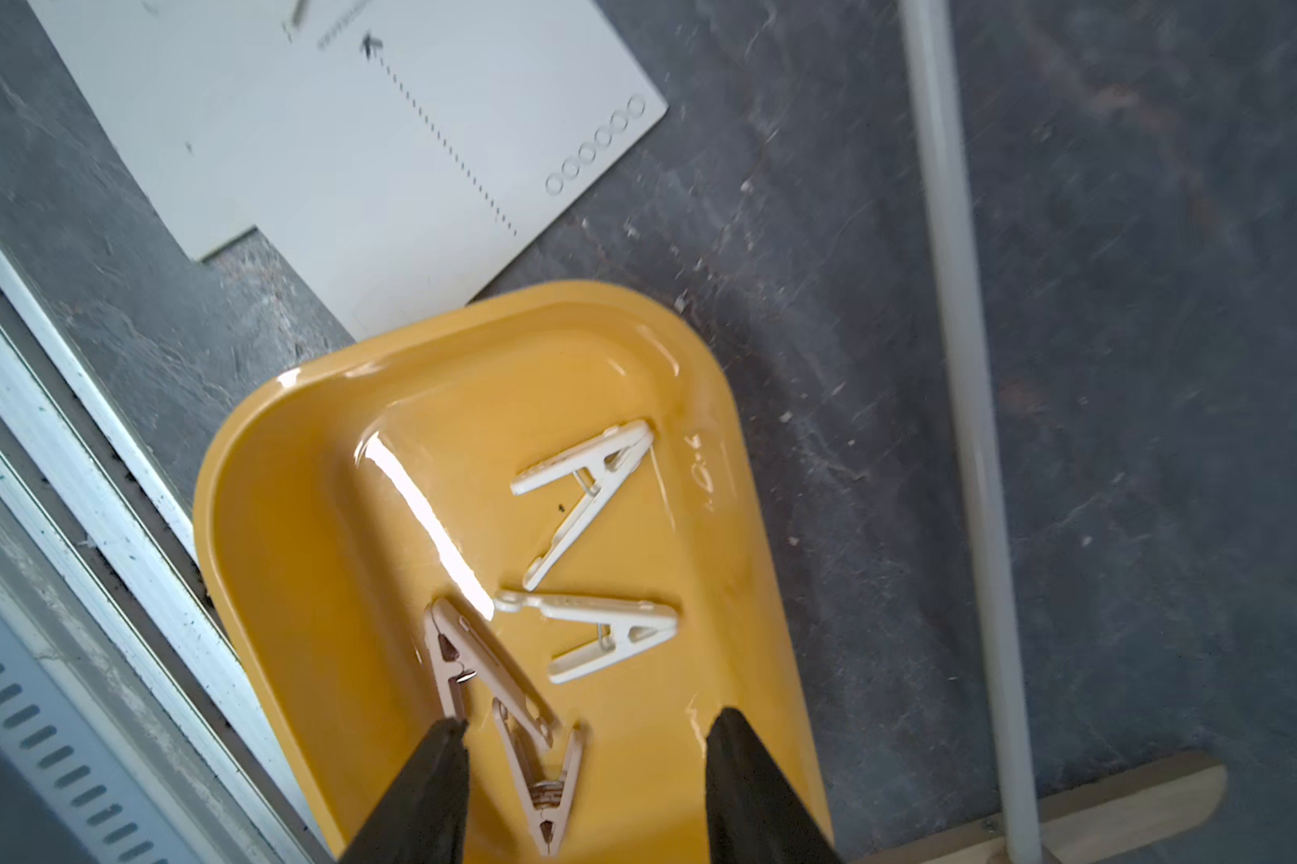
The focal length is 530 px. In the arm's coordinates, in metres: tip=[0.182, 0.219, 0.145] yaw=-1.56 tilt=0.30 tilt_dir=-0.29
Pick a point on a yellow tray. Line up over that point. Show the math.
Yellow tray: pixel (360, 513)
Where the gripper would land: (553, 526)
Error right in the picture ~ -0.079 m
Error up in the picture ~ 0.007 m
Picture right, in the arm's axes = (cos(yaw), sin(yaw)) = (cos(-1.56), sin(-1.56)) = (0.011, -1.000)
Picture up, in the arm's axes = (-sin(yaw), cos(yaw)) = (1.000, 0.011)
Move = error right * picture right + error up * picture up = -0.079 * (0.011, -1.000) + 0.007 * (1.000, 0.011) = (0.006, 0.079) m
Goal = tip + move = (0.182, 0.219) + (0.006, 0.079) = (0.188, 0.298) m
Length of the move = sqrt(0.006**2 + 0.079**2) = 0.079 m
Lined up to begin with (within 0.02 m)? 0.079 >= 0.02, so no
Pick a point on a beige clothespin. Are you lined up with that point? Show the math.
Beige clothespin: pixel (546, 798)
Where the gripper would land: (553, 526)
Error right in the picture ~ -0.004 m
Error up in the picture ~ -0.123 m
Picture right, in the arm's axes = (cos(yaw), sin(yaw)) = (cos(-1.56), sin(-1.56)) = (0.011, -1.000)
Picture up, in the arm's axes = (-sin(yaw), cos(yaw)) = (1.000, 0.011)
Move = error right * picture right + error up * picture up = -0.004 * (0.011, -1.000) + (-0.123) * (1.000, 0.011) = (-0.123, 0.003) m
Goal = tip + move = (0.182, 0.219) + (-0.123, 0.003) = (0.059, 0.222) m
Length of the move = sqrt((-0.123)**2 + 0.003**2) = 0.123 m
Lined up (within 0.02 m)? 0.123 >= 0.02, so no
